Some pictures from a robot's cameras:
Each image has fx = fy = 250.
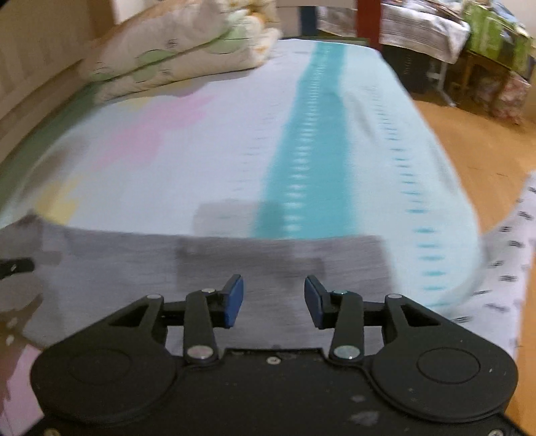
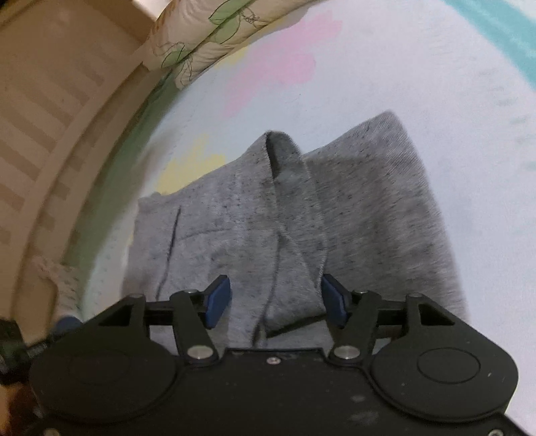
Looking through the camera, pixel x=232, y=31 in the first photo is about 562 millimeters away.
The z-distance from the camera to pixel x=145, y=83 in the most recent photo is 877 millimeters.
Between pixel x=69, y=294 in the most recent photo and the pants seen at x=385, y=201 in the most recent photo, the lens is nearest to the pants seen at x=385, y=201 in the most recent photo.
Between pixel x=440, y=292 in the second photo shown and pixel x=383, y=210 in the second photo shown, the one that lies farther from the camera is pixel x=383, y=210 in the second photo shown.
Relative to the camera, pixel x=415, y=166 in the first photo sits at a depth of 338 millimeters.
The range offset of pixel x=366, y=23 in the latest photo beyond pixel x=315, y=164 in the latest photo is 78 millimeters.
